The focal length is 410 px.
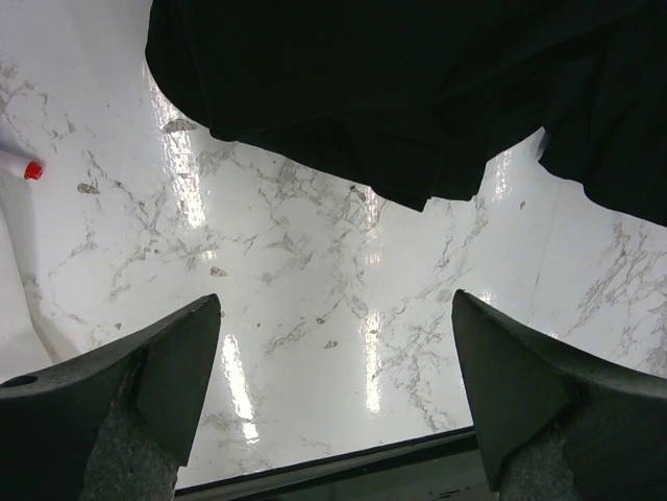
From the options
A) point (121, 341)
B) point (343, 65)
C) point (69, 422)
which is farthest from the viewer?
point (343, 65)

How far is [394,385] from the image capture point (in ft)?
1.142

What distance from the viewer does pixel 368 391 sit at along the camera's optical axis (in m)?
0.346

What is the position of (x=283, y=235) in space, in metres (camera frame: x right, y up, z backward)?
(-0.035, 0.011, -0.257)

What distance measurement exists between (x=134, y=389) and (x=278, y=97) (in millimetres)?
108

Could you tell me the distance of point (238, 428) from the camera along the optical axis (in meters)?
0.335

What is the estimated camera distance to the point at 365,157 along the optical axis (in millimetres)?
214

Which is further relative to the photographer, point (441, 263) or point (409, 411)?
point (409, 411)

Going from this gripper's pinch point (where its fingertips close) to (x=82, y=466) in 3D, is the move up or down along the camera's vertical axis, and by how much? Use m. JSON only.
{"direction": "down", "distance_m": 0.019}

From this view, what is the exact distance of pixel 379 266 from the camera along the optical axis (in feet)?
0.930

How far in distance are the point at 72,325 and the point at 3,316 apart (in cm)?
4.4

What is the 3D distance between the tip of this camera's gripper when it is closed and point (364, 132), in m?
0.099

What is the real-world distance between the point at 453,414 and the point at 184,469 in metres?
0.246

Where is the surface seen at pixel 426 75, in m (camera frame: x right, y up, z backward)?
(0.036, 0.073, -0.169)

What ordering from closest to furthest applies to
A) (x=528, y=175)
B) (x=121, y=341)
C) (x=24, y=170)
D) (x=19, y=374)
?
(x=121, y=341) → (x=24, y=170) → (x=19, y=374) → (x=528, y=175)

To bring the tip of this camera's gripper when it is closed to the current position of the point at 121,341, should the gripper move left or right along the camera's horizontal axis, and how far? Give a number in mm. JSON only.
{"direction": "left", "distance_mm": 53}

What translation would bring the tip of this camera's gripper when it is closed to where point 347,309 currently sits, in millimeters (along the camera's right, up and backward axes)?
(8, -23, -147)

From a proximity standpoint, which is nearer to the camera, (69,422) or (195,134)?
(69,422)

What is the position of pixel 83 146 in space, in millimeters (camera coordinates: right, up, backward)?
(-131, 54, -208)

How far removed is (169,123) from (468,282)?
228mm

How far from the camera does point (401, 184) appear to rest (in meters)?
0.218

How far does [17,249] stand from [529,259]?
0.336 m

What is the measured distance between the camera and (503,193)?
276 mm

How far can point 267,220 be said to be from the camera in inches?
9.83

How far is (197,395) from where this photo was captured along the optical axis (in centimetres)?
12.6

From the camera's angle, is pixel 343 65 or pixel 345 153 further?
pixel 345 153

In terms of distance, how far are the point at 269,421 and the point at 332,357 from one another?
3.24 inches
